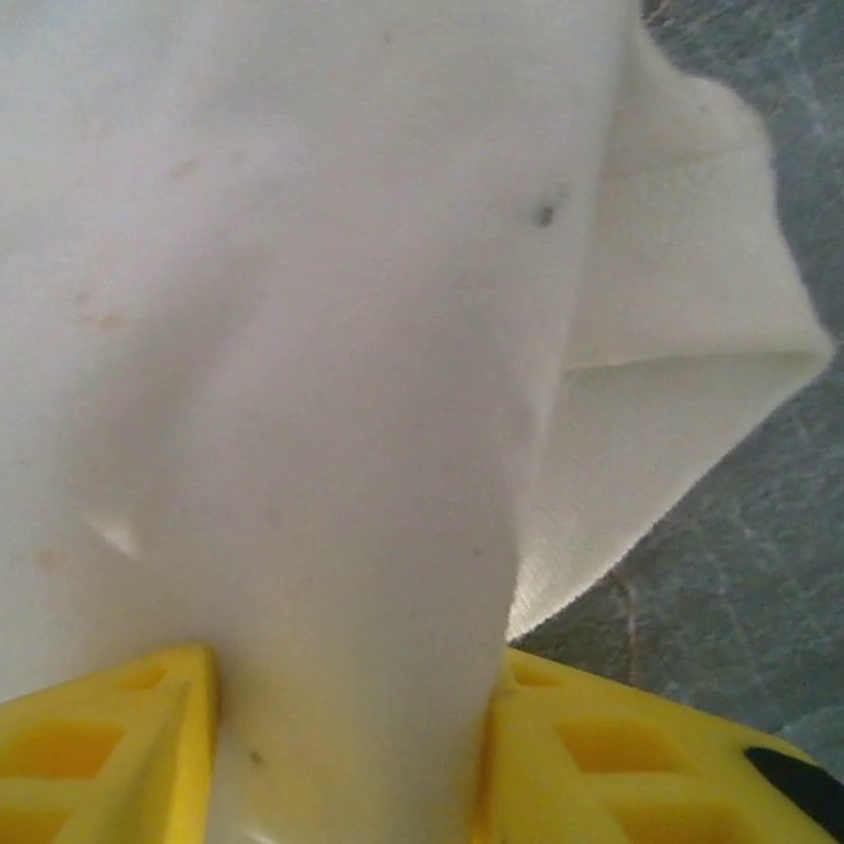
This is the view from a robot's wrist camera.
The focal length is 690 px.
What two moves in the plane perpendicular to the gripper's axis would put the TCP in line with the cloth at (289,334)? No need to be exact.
Go 0.01 m left and 0.04 m up.

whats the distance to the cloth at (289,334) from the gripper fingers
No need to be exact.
It's 0.05 m.

